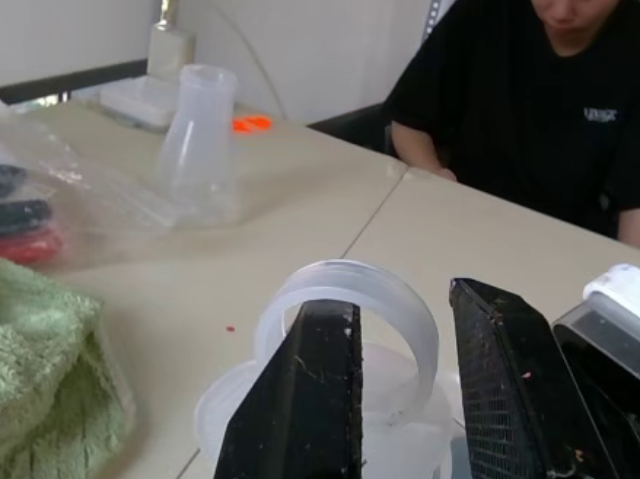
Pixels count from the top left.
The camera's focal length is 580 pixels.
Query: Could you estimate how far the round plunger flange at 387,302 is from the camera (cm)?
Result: 10.5 cm.
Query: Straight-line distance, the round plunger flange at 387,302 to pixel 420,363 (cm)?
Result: 1.6 cm.
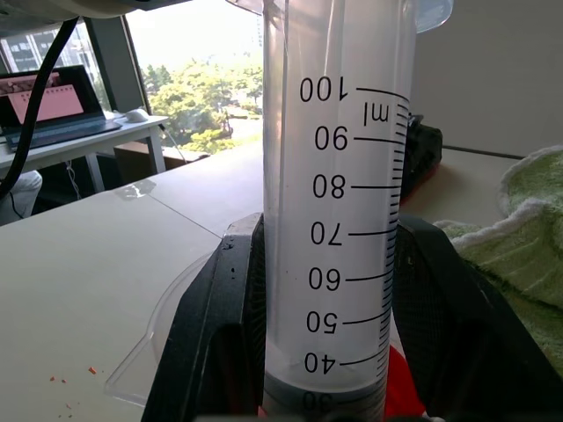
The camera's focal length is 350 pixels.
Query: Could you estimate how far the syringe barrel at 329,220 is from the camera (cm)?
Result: 7.1 cm.
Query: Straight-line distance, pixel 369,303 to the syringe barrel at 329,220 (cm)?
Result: 2.1 cm.
